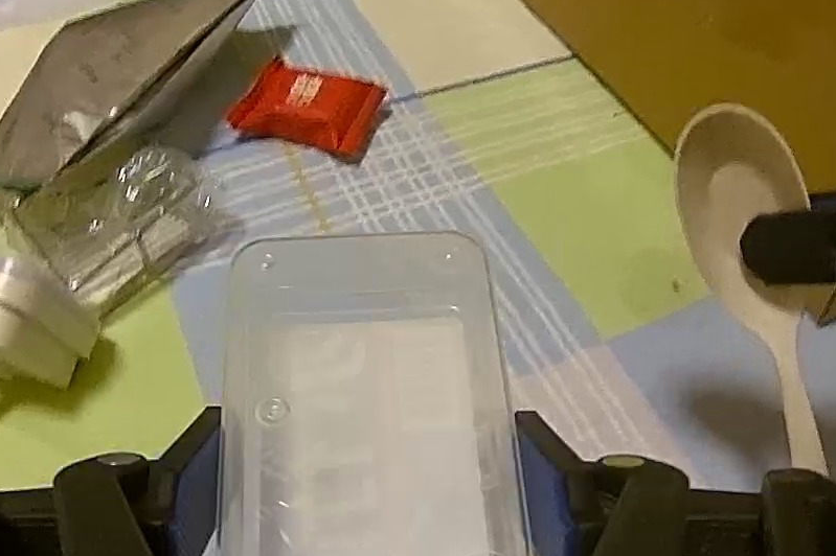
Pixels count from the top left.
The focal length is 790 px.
To put the silver foil pouch at pixel (118,85) dead centre, is aiming the camera a bit more to the left the correct fix? Yes.
Which side of centre would the silver foil pouch at pixel (118,85) appear on in a copy of this photo wrongly mirrored left-to-right once, left or right? Right.
If this photo were converted to a disparity image with closer points shown lighter, which would be darker, the pale spoon at pixel (723,182) or the red snack packet at pixel (309,108)? The red snack packet.
Scanning the image like a line of Arabic text, which would you come to first, the pale spoon at pixel (723,182) or the red snack packet at pixel (309,108)? The pale spoon.
Of the right or left border of the picture, which does the pale spoon at pixel (723,182) sit away from? Left.
